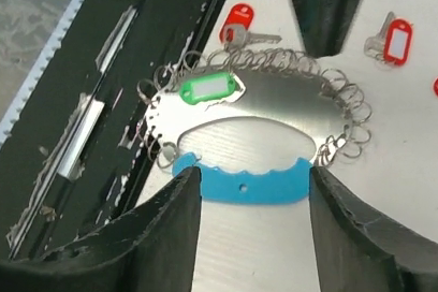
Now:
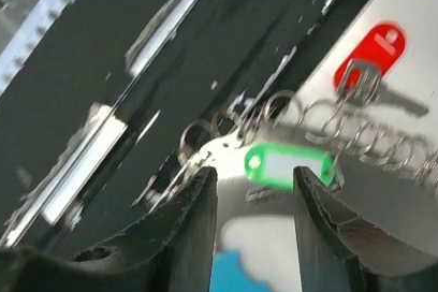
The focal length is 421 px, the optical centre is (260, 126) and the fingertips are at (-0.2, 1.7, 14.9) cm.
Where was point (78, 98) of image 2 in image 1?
[71, 94]
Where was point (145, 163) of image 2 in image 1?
[120, 119]
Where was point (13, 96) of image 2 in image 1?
[30, 107]
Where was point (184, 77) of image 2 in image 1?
[132, 65]
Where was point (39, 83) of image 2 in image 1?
[45, 94]
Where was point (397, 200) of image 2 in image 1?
[283, 87]
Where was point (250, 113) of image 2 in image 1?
[177, 70]
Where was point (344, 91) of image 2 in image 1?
[228, 42]
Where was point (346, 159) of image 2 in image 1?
[241, 72]
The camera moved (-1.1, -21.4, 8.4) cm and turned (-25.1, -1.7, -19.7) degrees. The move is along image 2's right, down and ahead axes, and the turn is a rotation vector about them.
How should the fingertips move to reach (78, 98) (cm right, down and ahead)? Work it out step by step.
Match in image 1: (71, 94)
Lens distortion: small
Without the rotation = (71, 94) rotated by (25.1, 1.7, 19.7) degrees = (114, -182)
Parallax in y = -182 - 98 = -280 px
Pixels from centre = -182 - 126 = -308 px
Depth = (focal length * move down - pixels from centre * move ahead) / parallax = (421 * (-21.4) - (-308) * 8.4) / (-280) = (-9009.4 - (-2587.2)) / (-280) = -6422.2 / (-280) = 22.9 cm
Right of the camera = (x - centre x) * depth / focal length = (78 - 260) * 22.9 / 421 = -9.9 cm
Down from the camera = (y - centre y) * depth / focal length = (98 - 126) * 22.9 / 421 = -1.5 cm
Offset = (right, down, depth) - fingertips = (-9.9, -1.5, 22.9) - (-0.2, 1.7, 14.9) = (-9.7, -3.2, 8.0) cm
Is that point where the fingertips would close? no
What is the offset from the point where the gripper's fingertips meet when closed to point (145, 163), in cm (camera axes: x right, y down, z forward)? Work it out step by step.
Match in image 1: (120, 119)
Lens distortion: small
Without the rotation = (120, 119) rotated by (25.1, 1.7, 19.7) degrees = (162, -129)
Parallax in y = -129 - 163 = -292 px
Pixels from centre = -129 - 126 = -255 px
Depth = (focal length * move down - pixels from centre * move ahead) / parallax = (421 * (-21.4) - (-255) * 8.4) / (-292) = (-9009.4 - (-2142)) / (-292) = -6867.4 / (-292) = 23.5 cm
Right of the camera = (x - centre x) * depth / focal length = (145 - 260) * 23.5 / 421 = -6.4 cm
Down from the camera = (y - centre y) * depth / focal length = (163 - 126) * 23.5 / 421 = 2.1 cm
Offset = (right, down, depth) - fingertips = (-6.4, 2.1, 23.5) - (-0.2, 1.7, 14.9) = (-6.2, 0.4, 8.6) cm
Is that point where the fingertips would close? no
